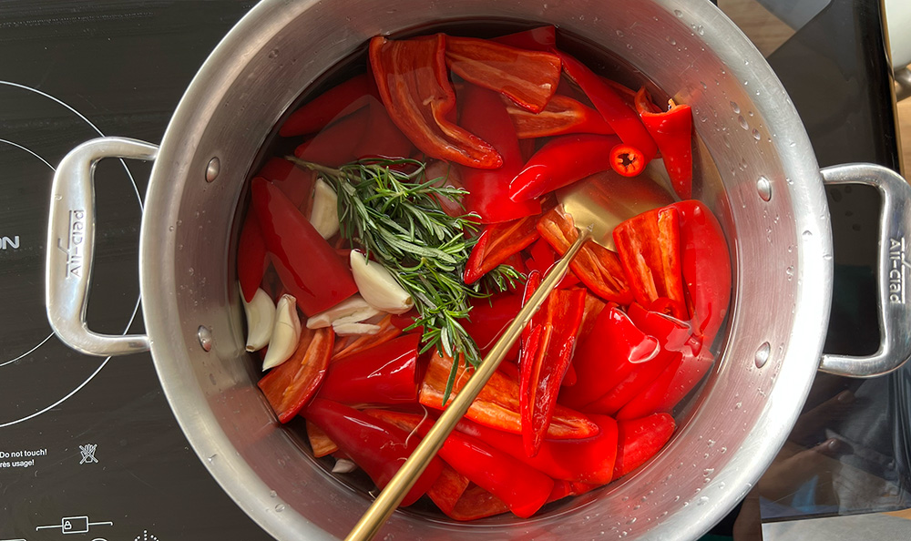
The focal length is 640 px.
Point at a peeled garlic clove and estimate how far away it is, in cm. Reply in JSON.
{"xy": [283, 332], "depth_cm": 32.9}
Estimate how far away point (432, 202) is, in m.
0.329
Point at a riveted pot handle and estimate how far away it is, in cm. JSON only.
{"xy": [81, 245], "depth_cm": 26.1}
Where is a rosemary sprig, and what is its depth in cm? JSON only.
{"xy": [415, 244], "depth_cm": 32.5}
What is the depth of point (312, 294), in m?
0.327
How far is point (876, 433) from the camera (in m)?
0.343
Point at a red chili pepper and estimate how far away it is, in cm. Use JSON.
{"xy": [487, 466], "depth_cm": 32.0}
